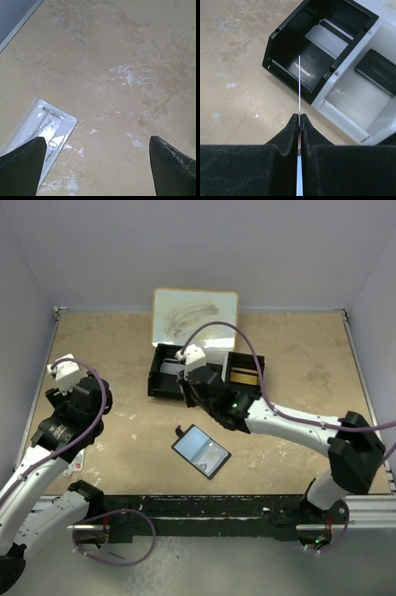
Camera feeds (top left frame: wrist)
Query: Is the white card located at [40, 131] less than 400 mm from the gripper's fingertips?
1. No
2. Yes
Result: 2
